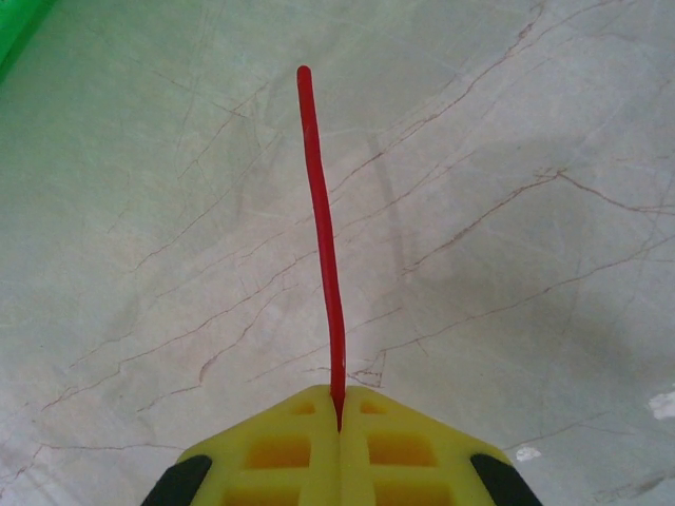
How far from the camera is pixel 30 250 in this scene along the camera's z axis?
0.492ft

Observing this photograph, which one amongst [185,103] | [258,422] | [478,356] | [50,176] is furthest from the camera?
[50,176]

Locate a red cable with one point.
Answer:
(322,231)

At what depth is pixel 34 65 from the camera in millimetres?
136

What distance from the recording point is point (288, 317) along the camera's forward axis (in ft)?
0.371

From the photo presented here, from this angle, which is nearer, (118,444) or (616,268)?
(616,268)

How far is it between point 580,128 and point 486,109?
19 mm

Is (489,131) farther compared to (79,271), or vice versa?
(79,271)

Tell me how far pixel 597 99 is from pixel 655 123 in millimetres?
11

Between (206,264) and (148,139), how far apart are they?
0.135ft

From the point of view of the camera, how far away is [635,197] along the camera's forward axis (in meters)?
0.080

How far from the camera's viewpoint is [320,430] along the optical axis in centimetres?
7.2

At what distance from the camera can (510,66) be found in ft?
0.279

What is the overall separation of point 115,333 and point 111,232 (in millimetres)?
35

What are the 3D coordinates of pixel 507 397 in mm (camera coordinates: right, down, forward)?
(40, 33, 94)

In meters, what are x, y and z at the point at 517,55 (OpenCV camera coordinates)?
(0.038, -0.041, 0.084)

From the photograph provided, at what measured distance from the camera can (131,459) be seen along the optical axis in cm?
14.5

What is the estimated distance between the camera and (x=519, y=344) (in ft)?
0.301
